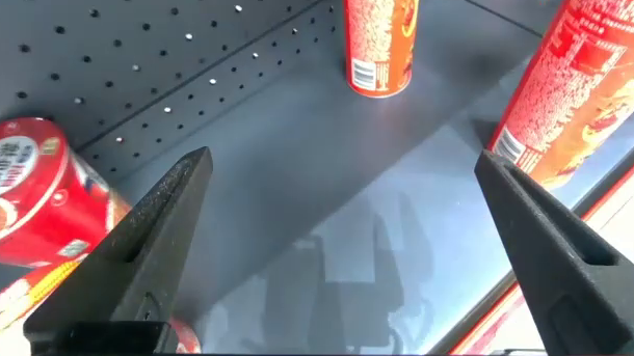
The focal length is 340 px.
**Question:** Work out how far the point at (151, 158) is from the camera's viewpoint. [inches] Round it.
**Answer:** Roughly 13 inches from the viewpoint.

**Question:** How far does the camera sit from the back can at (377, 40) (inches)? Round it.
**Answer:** Close to 11 inches.

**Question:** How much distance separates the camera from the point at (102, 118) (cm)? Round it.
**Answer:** About 28 centimeters from the camera.

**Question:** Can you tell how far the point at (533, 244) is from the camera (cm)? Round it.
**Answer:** 9 centimeters.

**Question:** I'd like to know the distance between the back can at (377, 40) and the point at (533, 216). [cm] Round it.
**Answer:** Just about 22 centimeters.

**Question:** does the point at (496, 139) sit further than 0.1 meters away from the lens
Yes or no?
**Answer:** Yes.

